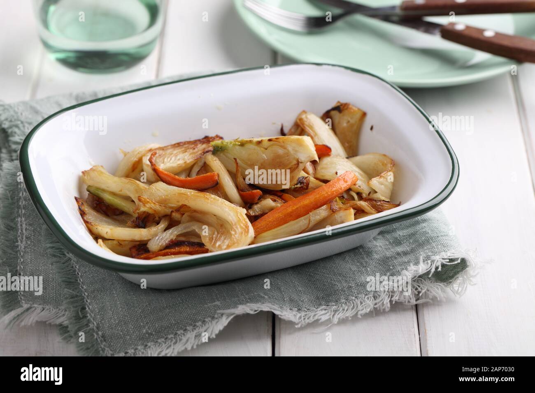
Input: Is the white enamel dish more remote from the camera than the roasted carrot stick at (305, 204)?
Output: Yes
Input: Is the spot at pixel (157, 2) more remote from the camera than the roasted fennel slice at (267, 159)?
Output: Yes
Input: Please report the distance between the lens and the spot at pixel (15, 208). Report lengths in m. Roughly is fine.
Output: ~0.52 m
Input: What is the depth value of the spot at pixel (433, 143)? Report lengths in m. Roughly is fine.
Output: ~0.49 m
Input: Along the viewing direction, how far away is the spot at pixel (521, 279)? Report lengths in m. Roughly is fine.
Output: ~0.52 m
